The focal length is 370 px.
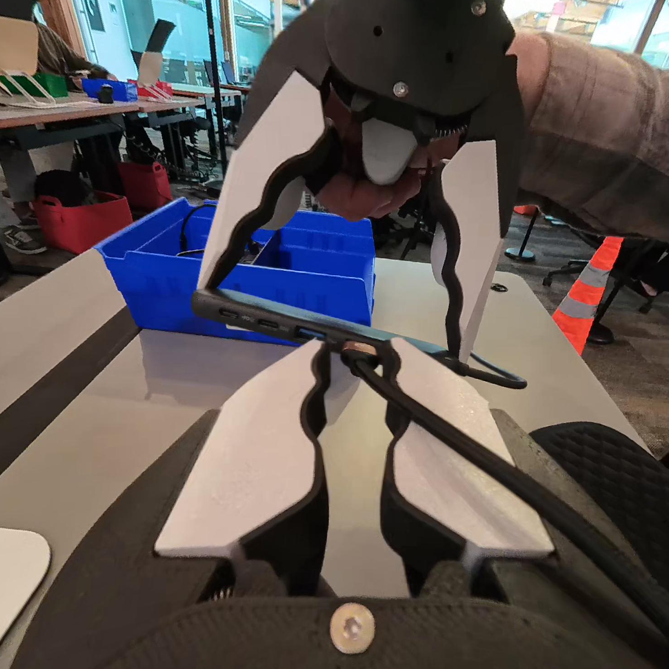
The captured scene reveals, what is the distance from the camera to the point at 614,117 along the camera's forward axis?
0.762 feet

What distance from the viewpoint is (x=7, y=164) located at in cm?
247.8

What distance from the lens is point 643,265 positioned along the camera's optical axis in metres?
2.208

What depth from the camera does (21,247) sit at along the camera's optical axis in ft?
7.715

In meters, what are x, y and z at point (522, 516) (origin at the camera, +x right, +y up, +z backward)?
(0.035, -0.034, -0.062)

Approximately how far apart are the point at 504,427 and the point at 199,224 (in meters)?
0.586

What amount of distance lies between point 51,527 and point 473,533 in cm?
30.9

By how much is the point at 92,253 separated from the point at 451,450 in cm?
71.4

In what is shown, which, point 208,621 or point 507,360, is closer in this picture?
point 208,621

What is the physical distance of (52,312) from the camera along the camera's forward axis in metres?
0.483

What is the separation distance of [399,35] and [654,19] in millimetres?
7595

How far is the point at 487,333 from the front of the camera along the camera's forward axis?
20.17 inches

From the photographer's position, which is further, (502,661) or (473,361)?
(473,361)

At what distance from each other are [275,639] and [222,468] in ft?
0.121

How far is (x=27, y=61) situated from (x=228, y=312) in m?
2.825

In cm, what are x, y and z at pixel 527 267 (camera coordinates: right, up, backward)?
(152.6, 49.7, -285.0)

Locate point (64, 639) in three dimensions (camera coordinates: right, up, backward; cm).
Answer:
(-3.7, -4.3, -4.9)

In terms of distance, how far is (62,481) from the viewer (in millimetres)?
284

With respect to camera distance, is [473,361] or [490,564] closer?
[490,564]

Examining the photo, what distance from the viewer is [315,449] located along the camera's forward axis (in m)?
0.079

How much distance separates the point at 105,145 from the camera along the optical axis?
290.7 centimetres
